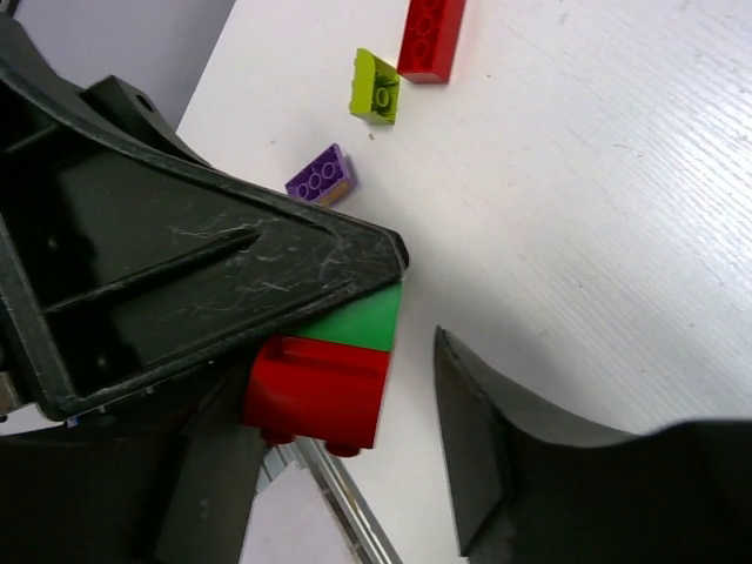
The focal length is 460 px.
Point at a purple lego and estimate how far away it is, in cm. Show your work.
Location: (324, 181)
Edges: (309, 165), (338, 199)
Apparent span = √((338 − 309)² + (199 − 165)²) = 45 px
True span ≈ 3.6 cm
Depth = focal length × true span / apparent span = 460 × 3.6 / 45 = 36.8 cm
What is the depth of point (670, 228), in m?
0.243
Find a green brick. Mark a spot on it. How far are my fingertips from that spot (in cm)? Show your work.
Where the fingertips would meet: at (356, 340), depth ≈ 14.9 cm
Green brick: at (377, 79), depth ≈ 33.5 cm
Ahead = object depth − fingertip depth = 33.5 − 14.9 = 18.6 cm
Right of the fingertips ≈ 0.7 cm
Down from the fingertips ≈ -17.0 cm
Total distance = √(ahead² + right² + down²) = √(18.6² + 0.7² + (-17.0)²) = 25.2 cm
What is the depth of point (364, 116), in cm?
34.3
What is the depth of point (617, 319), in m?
0.260
